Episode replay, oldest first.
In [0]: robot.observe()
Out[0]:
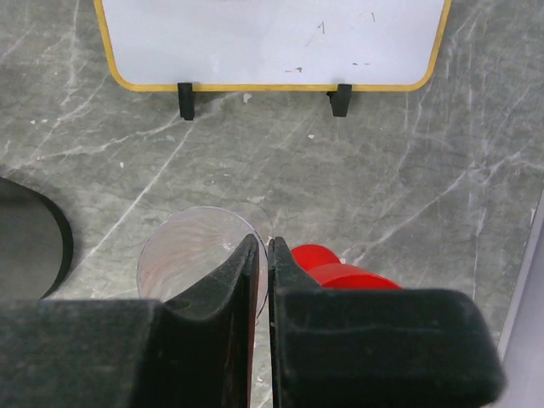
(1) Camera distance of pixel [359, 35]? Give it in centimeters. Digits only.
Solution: 30
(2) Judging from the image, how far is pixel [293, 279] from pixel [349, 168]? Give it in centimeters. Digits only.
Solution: 27
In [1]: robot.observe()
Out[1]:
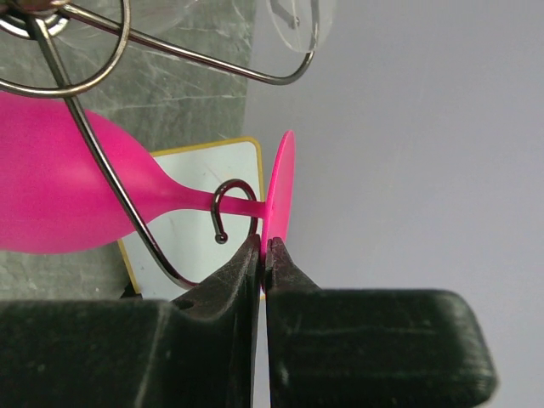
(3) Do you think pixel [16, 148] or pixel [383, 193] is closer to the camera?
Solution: pixel [16, 148]
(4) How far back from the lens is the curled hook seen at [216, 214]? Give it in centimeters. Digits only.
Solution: 15
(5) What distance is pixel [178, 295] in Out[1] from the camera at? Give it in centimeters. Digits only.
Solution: 53
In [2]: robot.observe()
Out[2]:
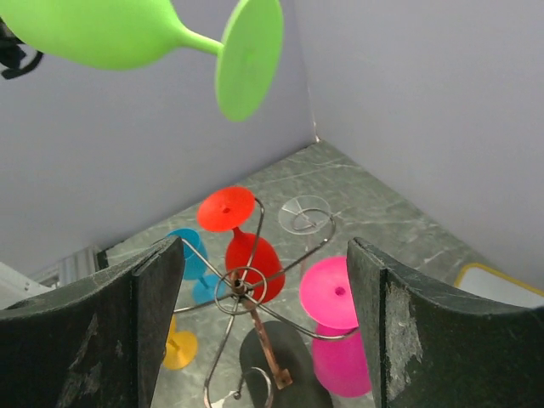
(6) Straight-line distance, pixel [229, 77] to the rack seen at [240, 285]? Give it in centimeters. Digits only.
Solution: 22
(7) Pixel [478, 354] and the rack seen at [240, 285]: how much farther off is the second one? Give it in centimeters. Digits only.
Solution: 29
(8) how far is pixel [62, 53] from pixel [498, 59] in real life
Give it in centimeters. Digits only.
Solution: 52
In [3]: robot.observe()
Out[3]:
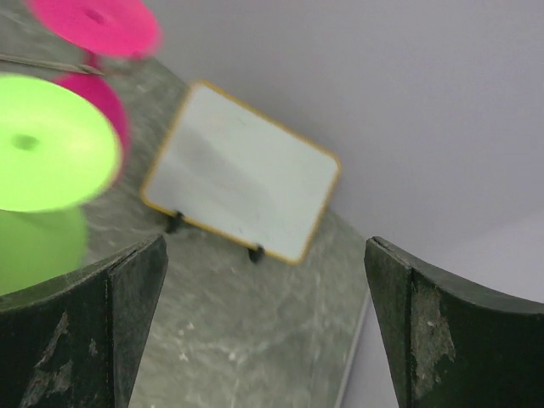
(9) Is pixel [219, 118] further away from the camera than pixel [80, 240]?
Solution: Yes
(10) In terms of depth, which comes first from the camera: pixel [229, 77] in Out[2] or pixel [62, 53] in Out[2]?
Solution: pixel [229, 77] in Out[2]
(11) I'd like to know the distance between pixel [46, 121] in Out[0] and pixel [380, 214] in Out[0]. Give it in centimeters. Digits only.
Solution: 35
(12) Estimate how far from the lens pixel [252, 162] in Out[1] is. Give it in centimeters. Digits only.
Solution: 47
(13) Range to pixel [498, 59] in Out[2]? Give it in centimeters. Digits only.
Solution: 46
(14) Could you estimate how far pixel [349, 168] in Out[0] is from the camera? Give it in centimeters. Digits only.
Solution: 35
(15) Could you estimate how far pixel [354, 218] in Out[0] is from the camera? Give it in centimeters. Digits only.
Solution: 35
